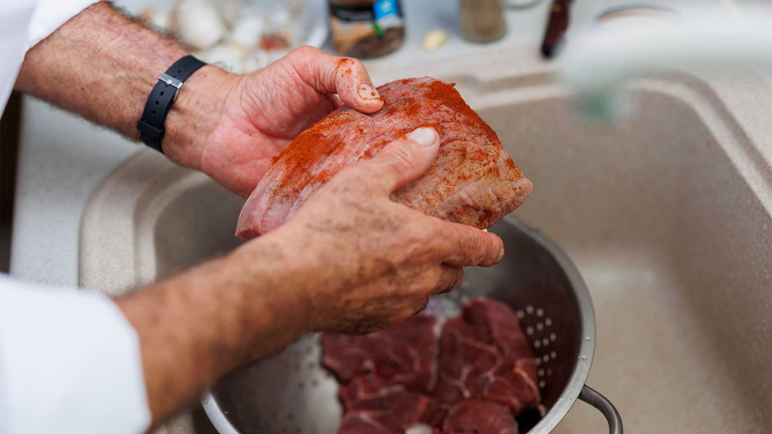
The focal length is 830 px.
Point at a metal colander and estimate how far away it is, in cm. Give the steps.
Location: (510, 280)
Edges: (204, 410), (590, 305)
Span in the image = √((590 - 204)² + (410 - 305)²) = 400 px
Actual span ≈ 27.3 cm
Distance from the camera = focal length × actual span / span in the image = 830 × 27.3 / 400 = 56.6 cm
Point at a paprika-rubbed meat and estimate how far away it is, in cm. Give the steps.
Location: (361, 135)
Edges: (266, 172), (505, 151)
Span in the image = √((505 - 266)² + (172 - 151)²) = 240 px
Actual span ≈ 13.4 cm
Distance from the camera = focal length × actual span / span in the image = 830 × 13.4 / 240 = 46.3 cm
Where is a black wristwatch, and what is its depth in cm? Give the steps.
Location: (164, 100)
Edges: (143, 141), (187, 56)
Span in the image = √((187 - 143)² + (141 - 56)²) = 96 px
Actual span ≈ 6.5 cm
Distance from the camera = focal length × actual span / span in the image = 830 × 6.5 / 96 = 56.2 cm
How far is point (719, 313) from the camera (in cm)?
57.6
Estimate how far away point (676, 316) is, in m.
0.611
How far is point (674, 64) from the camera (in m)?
0.616
